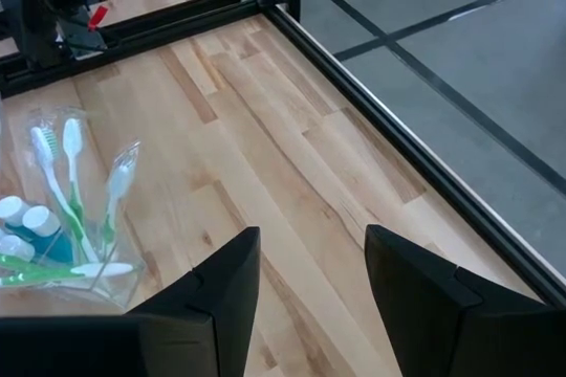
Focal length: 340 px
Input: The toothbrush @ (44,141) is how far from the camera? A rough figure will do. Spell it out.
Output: Twenty-seven centimetres
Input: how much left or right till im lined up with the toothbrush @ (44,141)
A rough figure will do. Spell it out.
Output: Left: twenty centimetres
